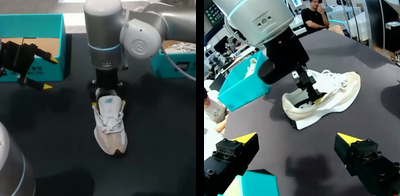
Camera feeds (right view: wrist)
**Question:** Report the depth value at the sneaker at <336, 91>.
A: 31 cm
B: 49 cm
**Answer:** A

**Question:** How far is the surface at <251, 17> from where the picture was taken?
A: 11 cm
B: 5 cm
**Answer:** A

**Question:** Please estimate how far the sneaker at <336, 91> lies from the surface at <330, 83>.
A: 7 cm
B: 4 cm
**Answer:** B

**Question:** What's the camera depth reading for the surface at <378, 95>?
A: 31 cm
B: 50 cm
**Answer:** A

